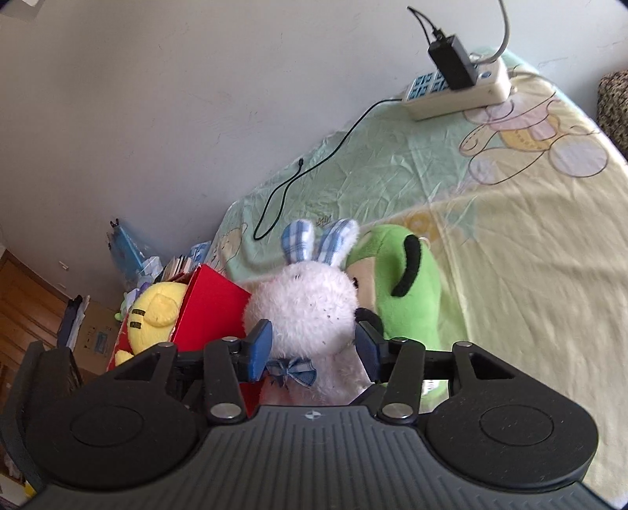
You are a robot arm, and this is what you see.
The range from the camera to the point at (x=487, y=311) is 7.8 inches.
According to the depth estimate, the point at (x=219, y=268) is 24.2 inches from the camera.
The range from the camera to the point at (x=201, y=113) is 23.1 inches.
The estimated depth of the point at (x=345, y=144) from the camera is 20.6 inches.
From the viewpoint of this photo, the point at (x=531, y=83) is 10.5 inches away.
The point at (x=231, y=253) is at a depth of 24.1 inches.
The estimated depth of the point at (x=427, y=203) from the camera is 12.0 inches.
